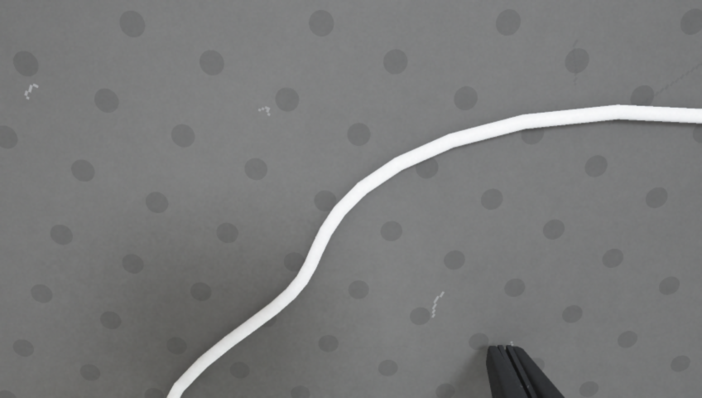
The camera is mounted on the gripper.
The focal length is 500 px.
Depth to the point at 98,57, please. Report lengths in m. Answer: approx. 0.114 metres
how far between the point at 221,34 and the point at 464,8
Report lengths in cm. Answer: approx. 5.5 centimetres
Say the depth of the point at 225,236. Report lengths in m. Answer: approx. 0.129 metres
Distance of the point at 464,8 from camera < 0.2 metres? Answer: yep
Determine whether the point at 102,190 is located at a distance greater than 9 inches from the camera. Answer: nope
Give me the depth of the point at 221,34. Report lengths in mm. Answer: approx. 113 millimetres
